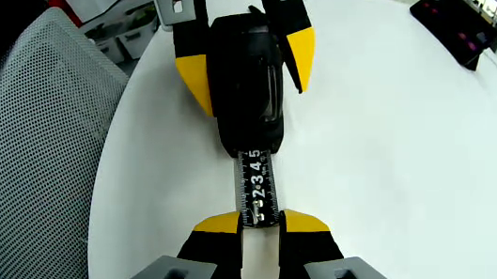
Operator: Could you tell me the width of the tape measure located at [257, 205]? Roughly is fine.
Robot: Just about 1 inch.
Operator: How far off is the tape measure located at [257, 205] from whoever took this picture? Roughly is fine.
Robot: I'd estimate 5 inches.
